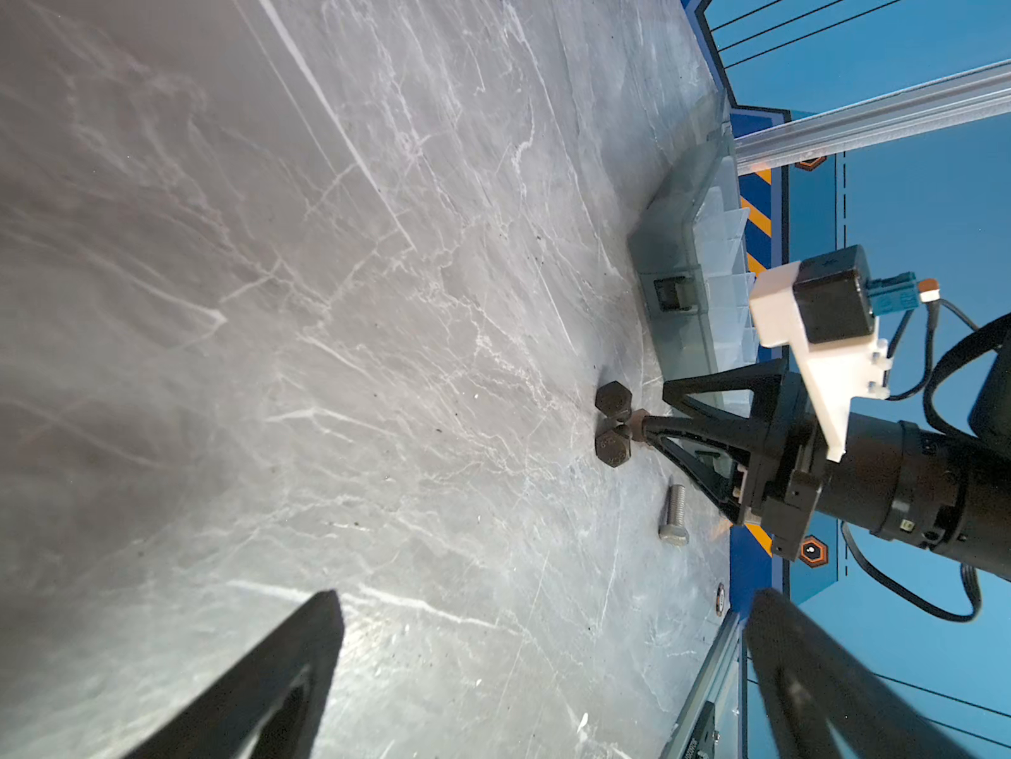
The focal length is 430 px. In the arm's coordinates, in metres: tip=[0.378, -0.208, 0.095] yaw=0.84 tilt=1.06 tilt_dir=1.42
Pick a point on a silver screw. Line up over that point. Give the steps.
Silver screw: at (673, 533)
Where the gripper would land: (335, 544)
Offset right in the image ~ 0.315 m
Offset up in the image ~ -0.079 m (as if seen from straight overhead; perspective puts the point's pixel above the landing spot)
Image right, in the arm's axes = (cos(yaw), sin(yaw)) = (cos(0.84), sin(0.84)) = (0.667, 0.745)
Image up, in the arm's axes = (-sin(yaw), cos(yaw)) = (-0.745, 0.667)
Move = offset right * image right + offset up * image up = 0.315 * (0.667, 0.745) + (-0.079) * (-0.745, 0.667) = (0.269, 0.182) m
New position = tip + move = (0.378, -0.208) + (0.269, 0.182) = (0.647, -0.026) m
Length of the move = sqrt(0.269**2 + 0.182**2) = 0.325 m
Lined up before moving (within 0.02 m)? 0.325 >= 0.02, so no
